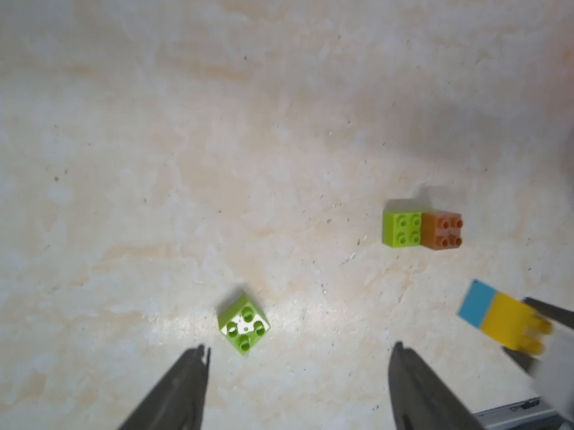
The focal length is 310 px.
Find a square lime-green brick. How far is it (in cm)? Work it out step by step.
Pixel: (245, 325)
Endpoints: (228, 308), (258, 341)
Size in pixels = √((258 − 228)² + (341 − 308)²) = 45 px
Actual size ≈ 3.7 cm
Distance = focal length × actual size / size in pixels = 310 × 3.7 / 45 = 25.5 cm
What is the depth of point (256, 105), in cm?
26.2
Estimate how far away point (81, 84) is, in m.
0.221
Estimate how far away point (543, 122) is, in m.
0.374
